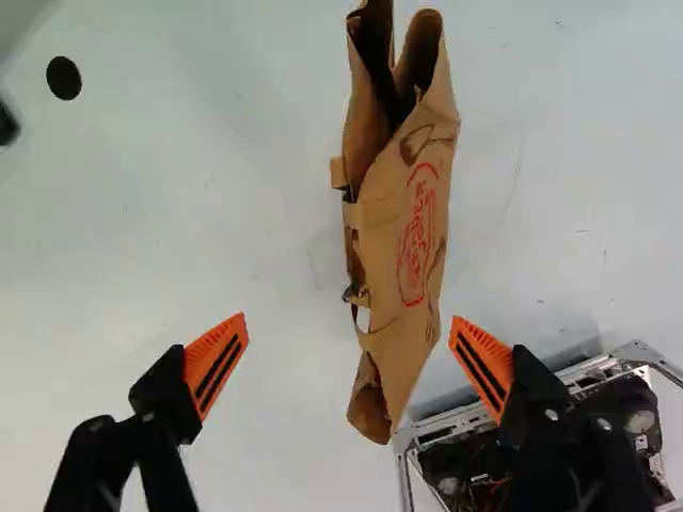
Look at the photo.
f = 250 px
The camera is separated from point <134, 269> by 0.553 m.
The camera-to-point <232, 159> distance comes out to 0.477 m.
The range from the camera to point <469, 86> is 0.429 m.
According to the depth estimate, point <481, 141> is 0.455 m from the camera.
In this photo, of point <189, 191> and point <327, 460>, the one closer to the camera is point <189, 191>.
